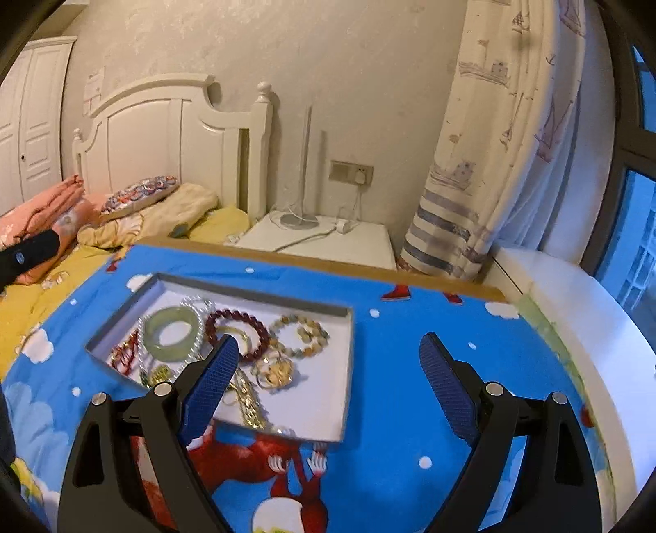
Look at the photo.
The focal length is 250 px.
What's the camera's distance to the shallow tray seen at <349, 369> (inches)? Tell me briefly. That's 8.9 inches.
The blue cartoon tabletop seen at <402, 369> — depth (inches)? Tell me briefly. Somewhere near 10.5 inches.
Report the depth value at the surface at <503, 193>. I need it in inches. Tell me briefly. 16.3 inches from the camera.
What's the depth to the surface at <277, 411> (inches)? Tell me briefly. I'd say 8.1 inches.
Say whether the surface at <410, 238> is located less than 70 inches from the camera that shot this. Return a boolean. True
